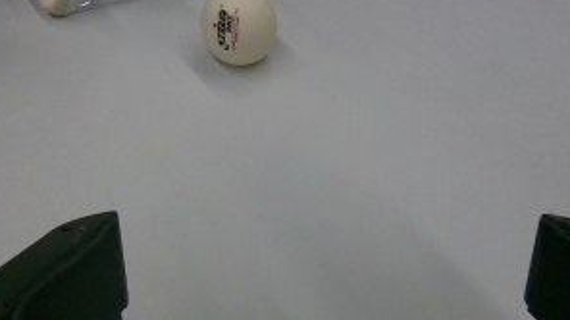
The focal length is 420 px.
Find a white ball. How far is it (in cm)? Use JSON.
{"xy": [237, 18], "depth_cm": 20.3}
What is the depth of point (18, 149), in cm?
18.9
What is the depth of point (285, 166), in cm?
19.6
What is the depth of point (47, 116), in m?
0.20
